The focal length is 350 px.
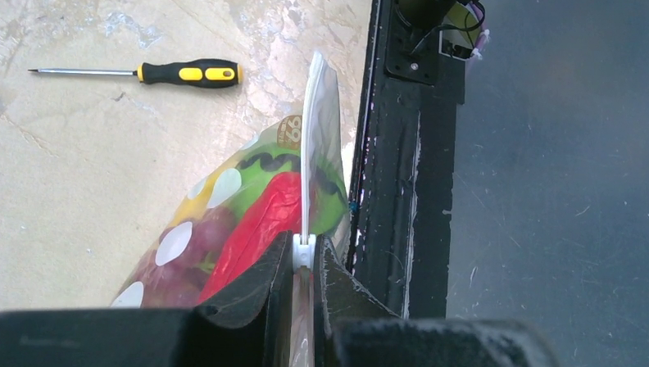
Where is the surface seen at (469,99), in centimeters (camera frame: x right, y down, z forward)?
(19.0, -11.0, 46.1)

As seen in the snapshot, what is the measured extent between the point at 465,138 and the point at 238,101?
0.28m

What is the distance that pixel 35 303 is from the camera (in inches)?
11.87

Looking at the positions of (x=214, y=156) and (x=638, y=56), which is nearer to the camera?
(x=214, y=156)

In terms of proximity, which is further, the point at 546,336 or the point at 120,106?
the point at 546,336

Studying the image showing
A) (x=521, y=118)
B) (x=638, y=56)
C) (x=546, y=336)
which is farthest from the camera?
(x=638, y=56)

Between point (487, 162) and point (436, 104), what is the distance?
9.7 cm

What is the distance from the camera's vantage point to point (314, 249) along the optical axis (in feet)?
0.40

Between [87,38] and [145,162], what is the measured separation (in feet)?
0.49

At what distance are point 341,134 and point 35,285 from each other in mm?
326

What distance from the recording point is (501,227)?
1.402ft

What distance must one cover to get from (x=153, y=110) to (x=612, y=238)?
1.928 feet

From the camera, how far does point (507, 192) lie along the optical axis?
0.44 metres

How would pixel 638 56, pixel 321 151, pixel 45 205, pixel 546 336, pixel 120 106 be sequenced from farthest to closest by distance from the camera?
pixel 638 56 → pixel 546 336 → pixel 120 106 → pixel 45 205 → pixel 321 151

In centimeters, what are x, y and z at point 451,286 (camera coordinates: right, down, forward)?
(14.2, 11.5, 39.4)

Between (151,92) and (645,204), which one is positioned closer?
(151,92)

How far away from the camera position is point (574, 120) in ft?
1.63

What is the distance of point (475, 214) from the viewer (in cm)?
42.3

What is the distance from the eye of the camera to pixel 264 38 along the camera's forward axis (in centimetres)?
41.6

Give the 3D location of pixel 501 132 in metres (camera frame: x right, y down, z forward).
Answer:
(0.231, -0.067, 0.460)

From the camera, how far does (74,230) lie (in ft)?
1.05

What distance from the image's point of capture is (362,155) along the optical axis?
1.346 feet

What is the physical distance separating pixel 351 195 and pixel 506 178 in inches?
8.21
